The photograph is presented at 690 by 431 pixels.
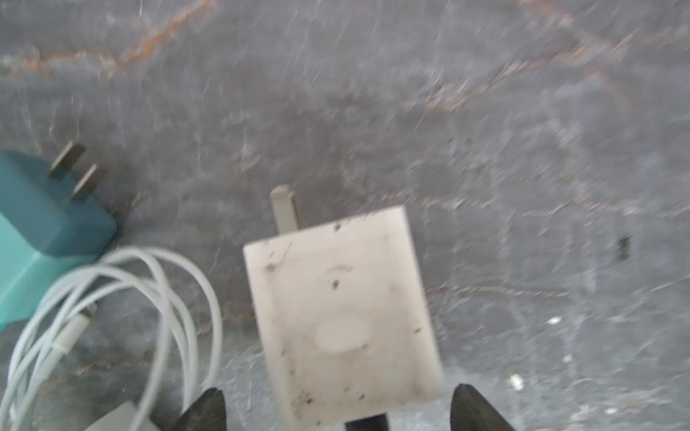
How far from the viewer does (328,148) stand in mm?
133

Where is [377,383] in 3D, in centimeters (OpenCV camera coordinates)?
(1.0, 5.0, 9.9)

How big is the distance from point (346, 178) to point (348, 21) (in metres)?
0.063

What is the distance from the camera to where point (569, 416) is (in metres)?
0.121

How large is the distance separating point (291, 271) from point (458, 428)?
6.7 centimetres

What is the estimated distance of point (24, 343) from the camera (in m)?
0.120

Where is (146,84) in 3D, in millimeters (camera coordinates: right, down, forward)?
(-85, -52, 138)

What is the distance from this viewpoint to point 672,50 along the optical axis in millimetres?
134

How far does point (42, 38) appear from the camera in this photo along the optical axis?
0.141m

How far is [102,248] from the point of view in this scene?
0.128 metres

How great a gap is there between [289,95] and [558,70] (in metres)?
0.111

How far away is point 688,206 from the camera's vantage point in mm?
128

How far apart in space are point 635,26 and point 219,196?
0.598 ft

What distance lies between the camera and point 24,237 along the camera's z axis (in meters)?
0.109

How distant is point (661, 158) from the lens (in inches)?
5.11

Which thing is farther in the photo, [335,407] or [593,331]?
[593,331]

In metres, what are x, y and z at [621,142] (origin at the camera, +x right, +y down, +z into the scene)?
(0.110, -0.027, 0.131)

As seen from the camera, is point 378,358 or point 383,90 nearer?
point 378,358

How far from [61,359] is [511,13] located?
23.0cm

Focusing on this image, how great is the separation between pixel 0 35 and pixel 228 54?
0.343 feet
